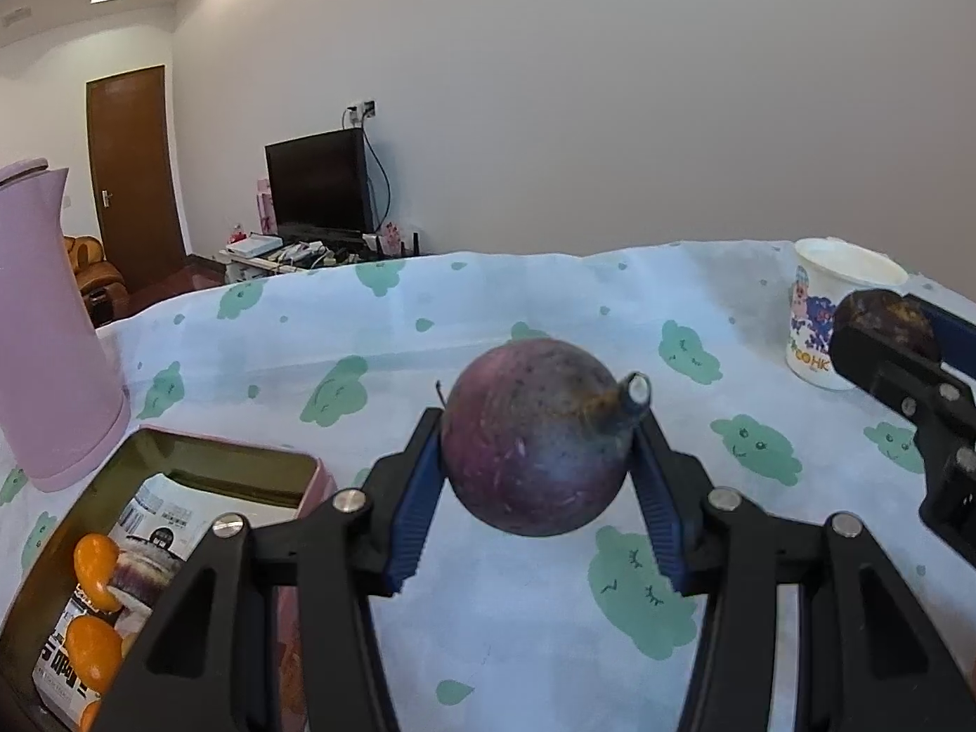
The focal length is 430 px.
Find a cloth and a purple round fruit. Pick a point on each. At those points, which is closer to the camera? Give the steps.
Cloth: pixel (563, 638), depth ≈ 13.2 cm
Purple round fruit: pixel (535, 428), depth ≈ 8.6 cm
Comparison: 8.6 < 13.2
Answer: purple round fruit
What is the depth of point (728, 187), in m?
1.102
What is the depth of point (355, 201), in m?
1.582
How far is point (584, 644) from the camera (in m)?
0.129
